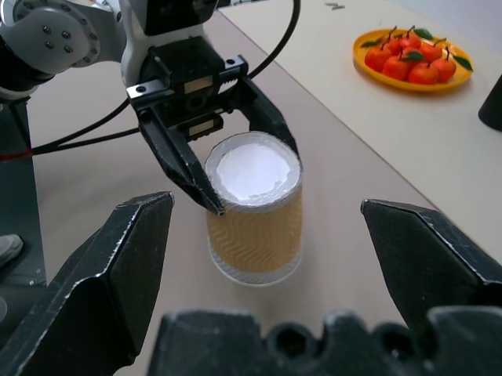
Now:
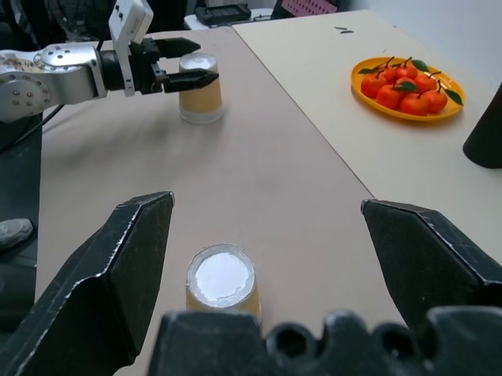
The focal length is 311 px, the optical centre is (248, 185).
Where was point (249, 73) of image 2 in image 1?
[245, 56]
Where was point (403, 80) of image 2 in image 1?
[409, 50]
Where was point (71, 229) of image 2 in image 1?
[79, 237]
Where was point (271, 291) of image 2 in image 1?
[310, 283]
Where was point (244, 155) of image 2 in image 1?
hidden
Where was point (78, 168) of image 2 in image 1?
[76, 170]
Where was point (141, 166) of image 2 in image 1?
[146, 162]
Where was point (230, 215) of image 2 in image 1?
hidden
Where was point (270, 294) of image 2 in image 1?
[310, 286]
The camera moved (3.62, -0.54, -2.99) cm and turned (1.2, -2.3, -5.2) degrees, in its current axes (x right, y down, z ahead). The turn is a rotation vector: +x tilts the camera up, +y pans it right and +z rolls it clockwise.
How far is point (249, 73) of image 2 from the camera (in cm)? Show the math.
Match in image 1: (245, 56)
Lens distortion: small
Without the rotation = (245, 56) rotated by (-1.2, 2.3, 5.2) degrees = (269, 64)
Disparity in x = 269 - 249 = 20 px
Pixels from centre = 269 - 248 = 21 px
Depth = (focal length * move right - pixels from centre * move ahead) / disparity = (311 * 3.62 - 21 * (-2.99)) / 20 = (1125.82 - (-62.79)) / 20 = 1188.61 / 20 = 59.4 cm
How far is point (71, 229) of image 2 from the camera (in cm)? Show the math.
Match in image 1: (79, 237)
Lens distortion: small
Without the rotation = (79, 237) rotated by (-1.2, 2.3, 5.2) degrees = (90, 228)
Disparity in x = 90 - 71 = 19 px
Pixels from centre = 90 - 248 = -158 px
Depth = (focal length * move right - pixels from centre * move ahead) / disparity = (311 * 3.62 - (-158) * (-2.99)) / 19 = (1125.82 - 472.42) / 19 = 653.4 / 19 = 34.4 cm
